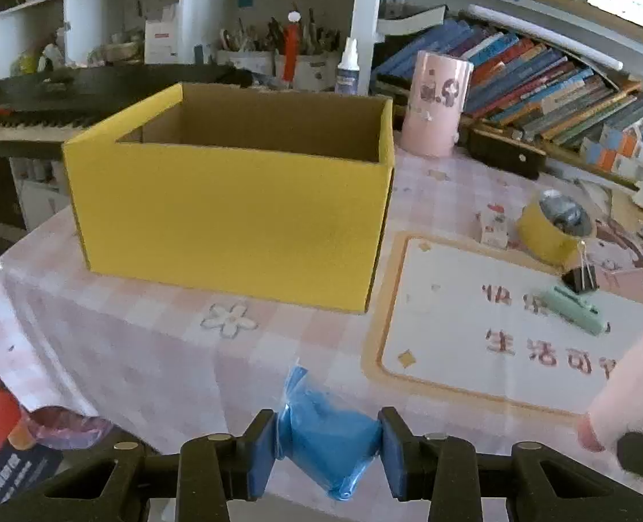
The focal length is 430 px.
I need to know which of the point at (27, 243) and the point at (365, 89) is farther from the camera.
The point at (365, 89).
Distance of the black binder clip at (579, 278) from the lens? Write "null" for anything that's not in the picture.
382 mm.
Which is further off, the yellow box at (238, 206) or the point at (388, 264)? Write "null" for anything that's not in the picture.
The point at (388, 264).
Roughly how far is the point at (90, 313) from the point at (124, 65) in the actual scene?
940 mm.
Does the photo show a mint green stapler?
Yes.
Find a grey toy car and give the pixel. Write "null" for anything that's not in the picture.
null
